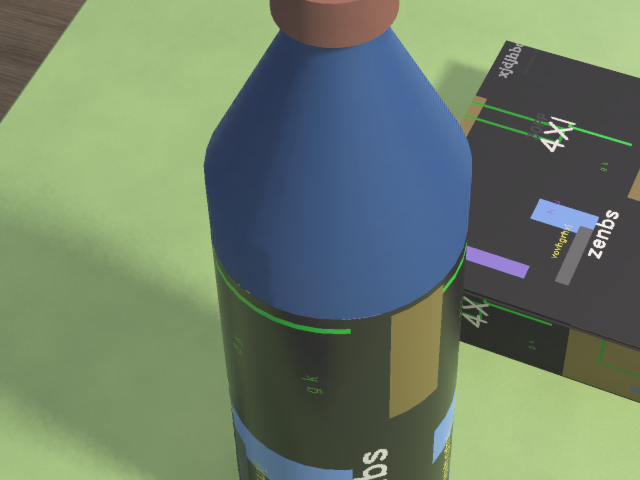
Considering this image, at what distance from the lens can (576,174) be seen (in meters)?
0.56

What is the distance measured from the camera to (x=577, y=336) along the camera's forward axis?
520 mm

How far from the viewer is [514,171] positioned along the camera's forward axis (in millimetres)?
564

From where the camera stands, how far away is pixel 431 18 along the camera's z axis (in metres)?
0.66

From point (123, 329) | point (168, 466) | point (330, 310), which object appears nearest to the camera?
point (330, 310)

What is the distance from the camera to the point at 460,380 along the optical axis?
0.54 m

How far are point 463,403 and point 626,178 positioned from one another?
0.10 meters

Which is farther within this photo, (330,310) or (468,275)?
(468,275)

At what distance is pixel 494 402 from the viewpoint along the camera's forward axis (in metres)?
0.53

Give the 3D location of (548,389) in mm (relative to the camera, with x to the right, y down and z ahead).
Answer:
(79, 52, 536)

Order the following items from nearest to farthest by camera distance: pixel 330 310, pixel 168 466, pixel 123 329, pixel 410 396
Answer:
pixel 330 310 → pixel 410 396 → pixel 168 466 → pixel 123 329

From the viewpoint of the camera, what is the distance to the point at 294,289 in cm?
38.8

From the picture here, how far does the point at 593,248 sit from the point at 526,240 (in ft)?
0.08

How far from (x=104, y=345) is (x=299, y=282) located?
0.605 ft

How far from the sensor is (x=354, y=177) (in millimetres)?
369

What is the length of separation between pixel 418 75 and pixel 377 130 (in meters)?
0.02

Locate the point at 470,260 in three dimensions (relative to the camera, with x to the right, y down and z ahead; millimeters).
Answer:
(52, 7, 538)

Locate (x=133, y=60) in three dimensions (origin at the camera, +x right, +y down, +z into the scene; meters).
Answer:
(-0.078, -0.075, 0.649)

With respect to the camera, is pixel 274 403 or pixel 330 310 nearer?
pixel 330 310

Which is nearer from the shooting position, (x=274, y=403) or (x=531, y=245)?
(x=274, y=403)

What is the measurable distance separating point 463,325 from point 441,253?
0.15 m

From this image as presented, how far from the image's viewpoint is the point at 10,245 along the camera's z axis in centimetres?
58.4

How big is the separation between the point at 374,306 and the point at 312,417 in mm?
52
